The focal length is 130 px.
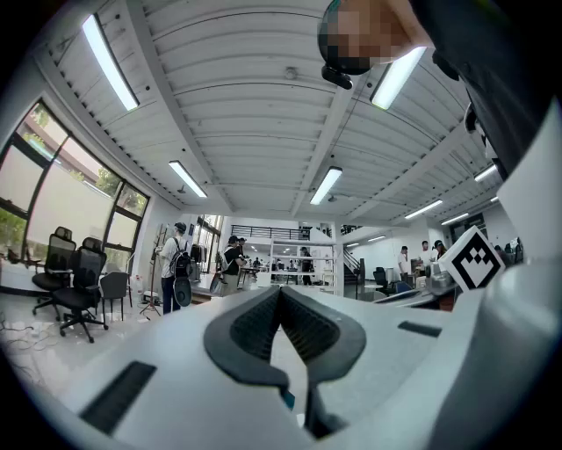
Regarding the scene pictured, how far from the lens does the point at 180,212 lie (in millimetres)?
3953

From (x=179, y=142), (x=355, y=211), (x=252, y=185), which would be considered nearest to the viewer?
(x=179, y=142)

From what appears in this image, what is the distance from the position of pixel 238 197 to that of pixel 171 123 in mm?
2424

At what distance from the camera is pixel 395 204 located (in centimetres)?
309.2

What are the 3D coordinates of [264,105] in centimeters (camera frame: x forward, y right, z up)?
(126.0, -17.1, 136.9)

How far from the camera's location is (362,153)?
1.818 metres

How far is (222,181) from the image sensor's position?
2792 mm

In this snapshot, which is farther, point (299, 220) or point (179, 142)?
point (299, 220)

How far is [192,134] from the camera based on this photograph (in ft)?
5.109

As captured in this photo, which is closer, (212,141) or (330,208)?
(212,141)

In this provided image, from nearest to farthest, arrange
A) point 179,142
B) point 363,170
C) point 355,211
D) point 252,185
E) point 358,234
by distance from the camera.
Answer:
point 179,142, point 363,170, point 252,185, point 355,211, point 358,234

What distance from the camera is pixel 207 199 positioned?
11.924 feet

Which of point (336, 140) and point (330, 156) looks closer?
point (336, 140)

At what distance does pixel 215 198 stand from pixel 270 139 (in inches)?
99.18

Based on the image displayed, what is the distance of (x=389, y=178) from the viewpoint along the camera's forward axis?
229.2 centimetres

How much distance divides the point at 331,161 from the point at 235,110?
1.667 m

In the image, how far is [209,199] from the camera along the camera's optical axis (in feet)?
11.798

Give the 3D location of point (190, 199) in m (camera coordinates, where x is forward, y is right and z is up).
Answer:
(3.617, -2.744, 0.718)

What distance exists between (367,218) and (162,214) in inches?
262.91

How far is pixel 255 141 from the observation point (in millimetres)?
1793

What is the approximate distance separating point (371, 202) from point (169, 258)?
457.0 cm

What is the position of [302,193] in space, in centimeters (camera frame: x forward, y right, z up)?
(290.1, 51.7, 63.9)

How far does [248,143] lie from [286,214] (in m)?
2.690
